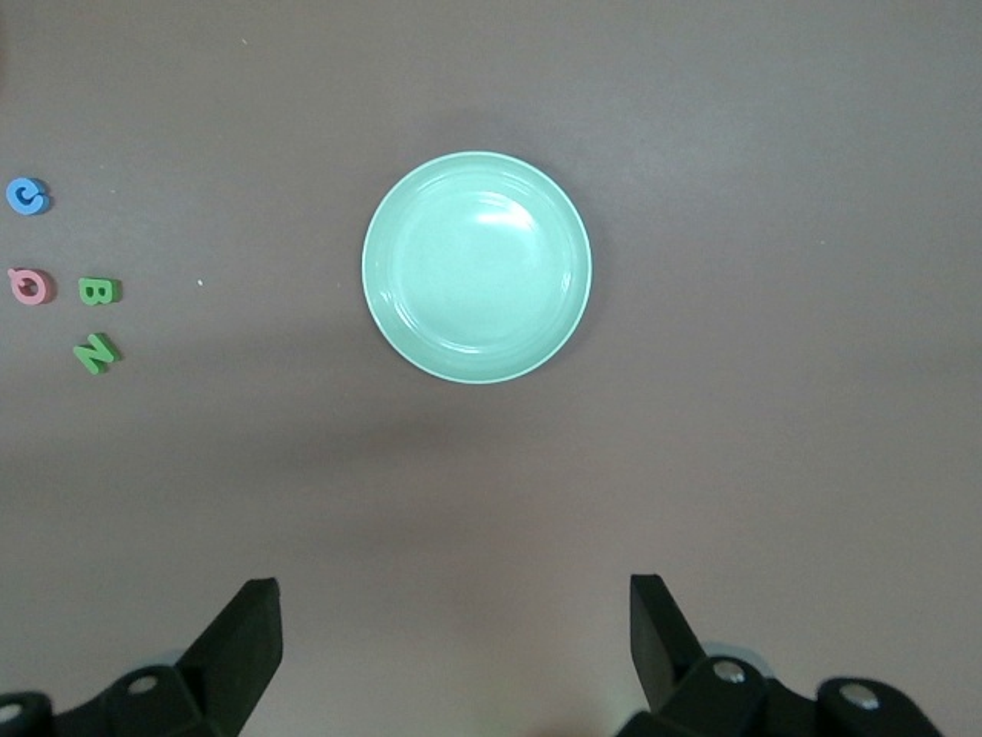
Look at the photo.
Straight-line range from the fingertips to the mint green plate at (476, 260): 39.8 centimetres.
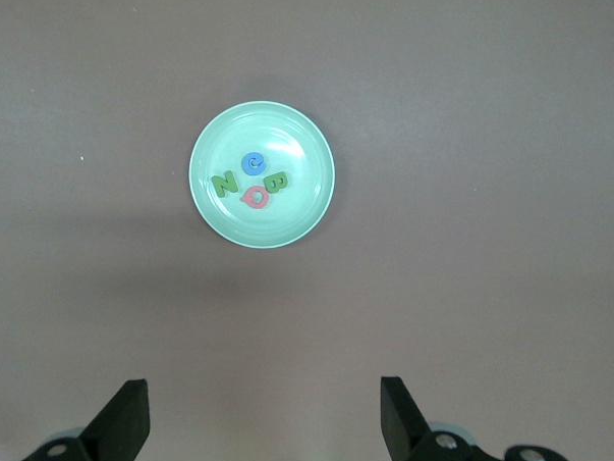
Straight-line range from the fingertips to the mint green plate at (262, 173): 42.1 centimetres.
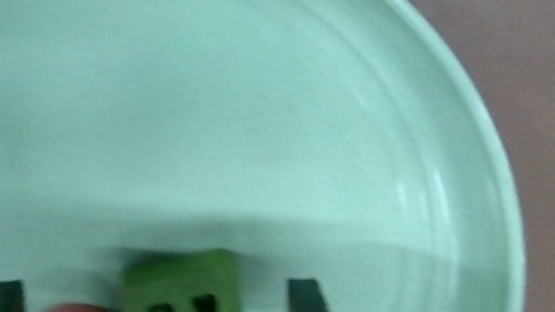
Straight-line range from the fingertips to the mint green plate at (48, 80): 6.2 centimetres.
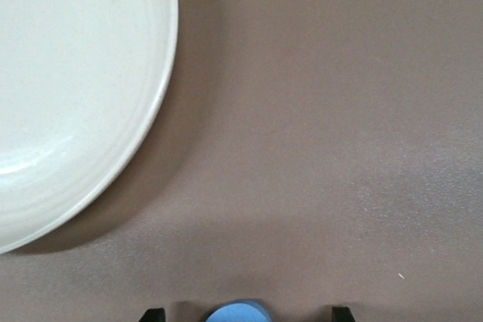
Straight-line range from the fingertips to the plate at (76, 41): 15.9 centimetres.
